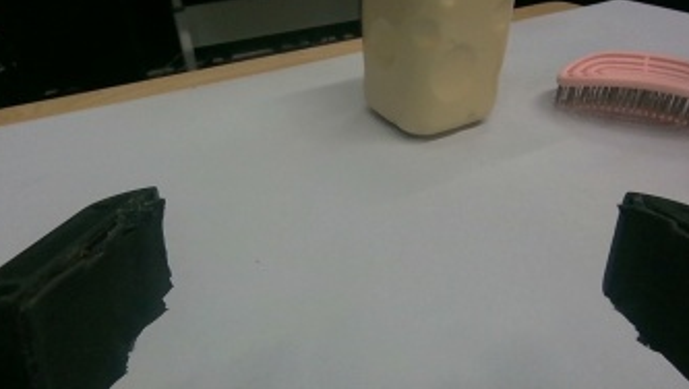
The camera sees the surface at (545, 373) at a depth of 17.8 cm.
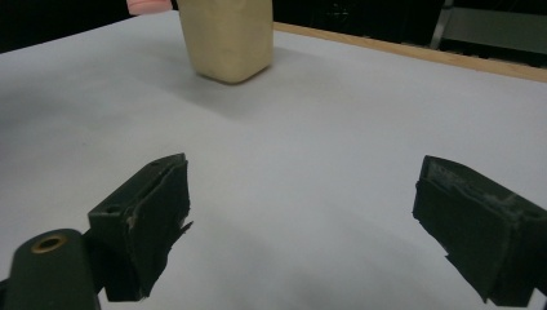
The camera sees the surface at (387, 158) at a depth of 22.0 cm.
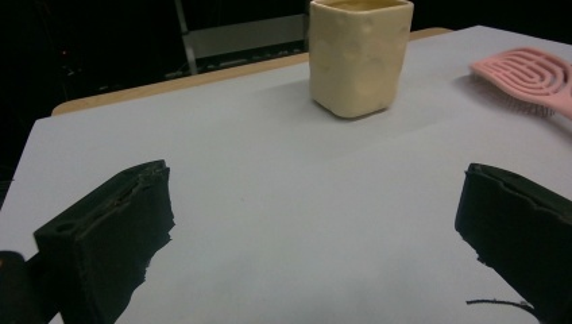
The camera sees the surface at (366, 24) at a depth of 26.2 cm.
